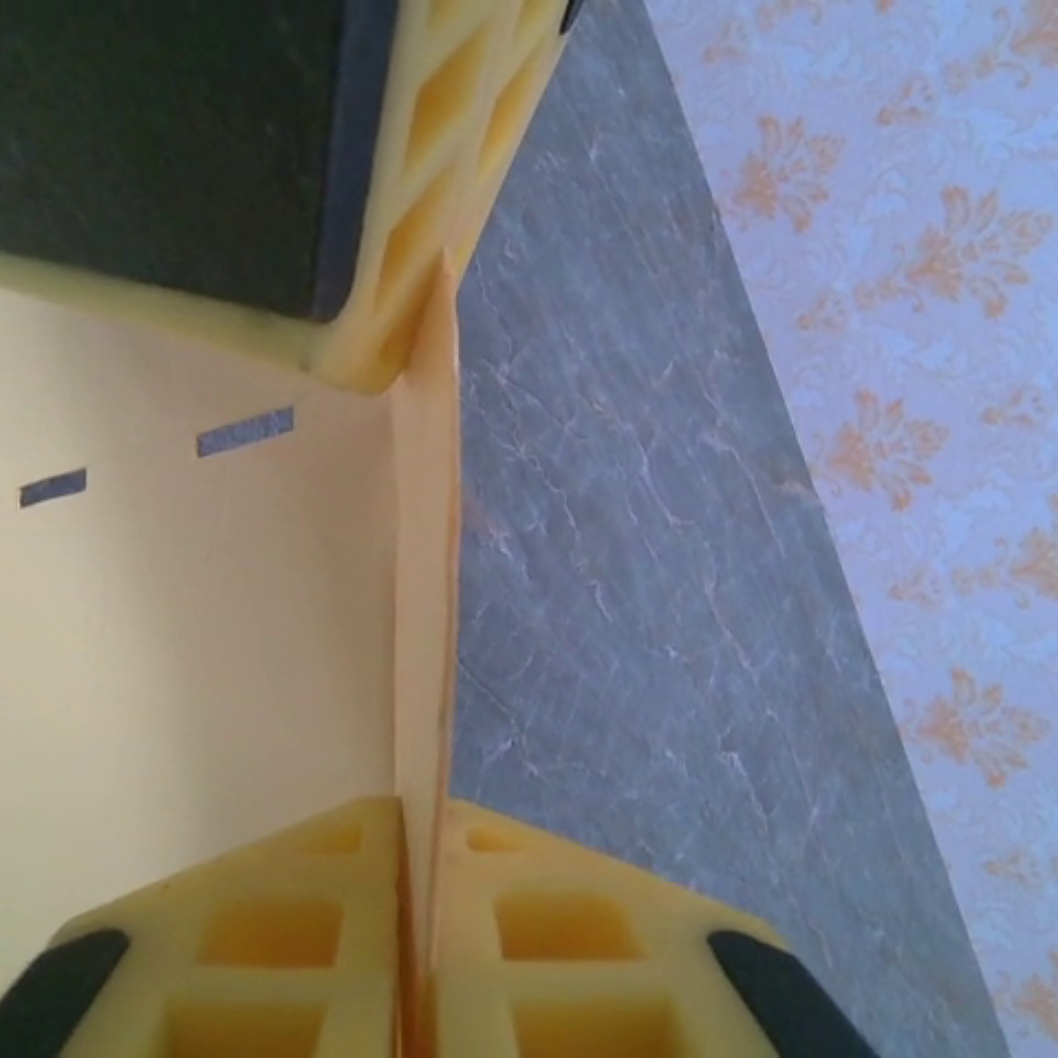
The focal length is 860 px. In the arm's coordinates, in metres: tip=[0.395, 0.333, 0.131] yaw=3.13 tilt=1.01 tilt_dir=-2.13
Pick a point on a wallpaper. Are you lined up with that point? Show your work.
Wallpaper: pixel (907, 155)
Going straight down, the gripper lands at: (188, 842)
Error right in the picture ≈ 0.300 m
Error up in the picture ≈ 0.288 m
Picture right, in the arm's axes = (cos(yaw), sin(yaw)) = (cos(3.13), sin(3.13)) = (-1.000, 0.012)
Picture up, in the arm's axes = (-sin(yaw), cos(yaw)) = (-0.012, -1.000)
Move = error right × picture right + error up × picture up = 0.300 × (-1.000, 0.012) + 0.288 × (-0.012, -1.000) = (-0.303, -0.284) m
Goal = tip + move = (0.395, 0.333) + (-0.303, -0.284) = (0.092, 0.049) m
Distance to move = √((-0.303)² + (-0.284)²) = 0.415 m
Lined up (within 0.02 m)? 0.415 ≥ 0.02, so no
